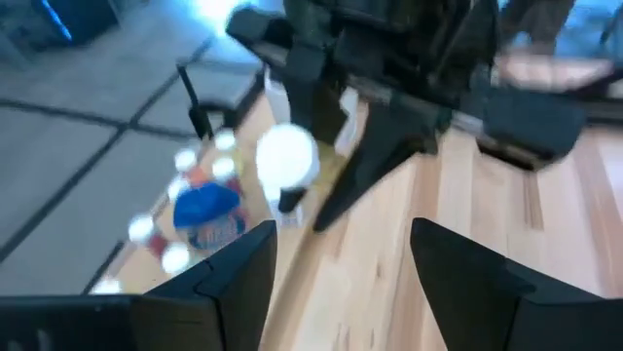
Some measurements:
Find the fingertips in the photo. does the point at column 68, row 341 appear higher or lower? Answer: lower
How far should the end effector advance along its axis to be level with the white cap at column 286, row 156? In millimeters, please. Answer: approximately 68 millimeters
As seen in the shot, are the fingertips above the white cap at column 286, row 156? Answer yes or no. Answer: no
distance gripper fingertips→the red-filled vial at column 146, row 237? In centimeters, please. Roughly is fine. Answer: approximately 29 centimeters
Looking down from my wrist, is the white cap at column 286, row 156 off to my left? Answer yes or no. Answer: yes
